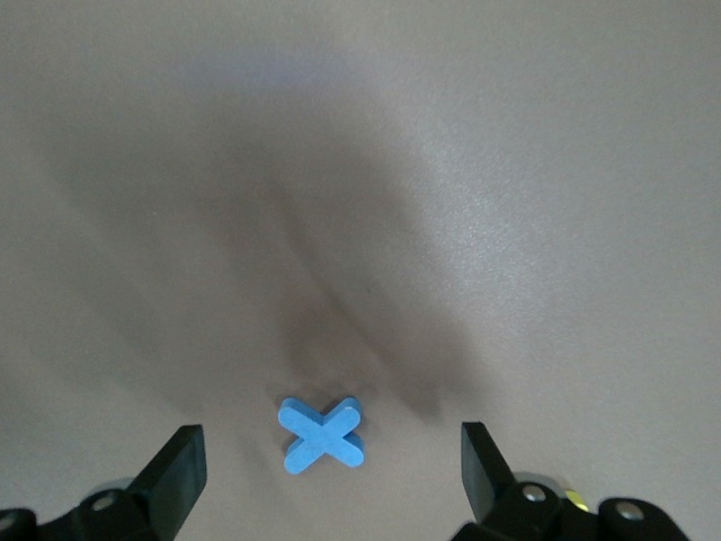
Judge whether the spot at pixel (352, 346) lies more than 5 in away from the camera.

Yes.

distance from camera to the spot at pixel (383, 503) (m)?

0.18 m.

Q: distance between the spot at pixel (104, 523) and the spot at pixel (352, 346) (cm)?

9 cm.

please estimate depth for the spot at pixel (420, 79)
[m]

0.15 m.

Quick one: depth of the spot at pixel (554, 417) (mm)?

171 mm.

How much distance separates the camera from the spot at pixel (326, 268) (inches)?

6 in.

